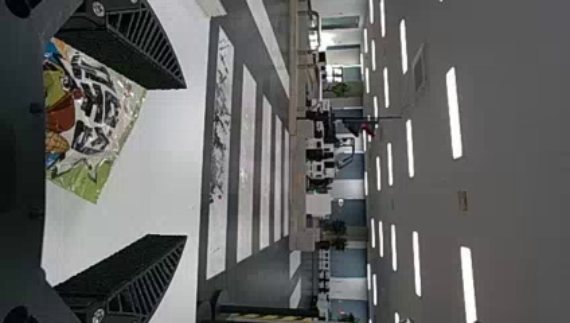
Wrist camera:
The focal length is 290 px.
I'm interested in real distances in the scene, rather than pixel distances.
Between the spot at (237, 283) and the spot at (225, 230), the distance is 70.9cm.
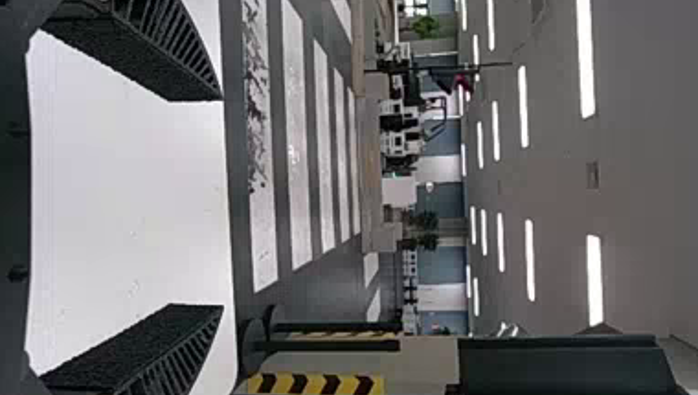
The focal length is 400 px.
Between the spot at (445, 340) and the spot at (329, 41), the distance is 370.8cm.
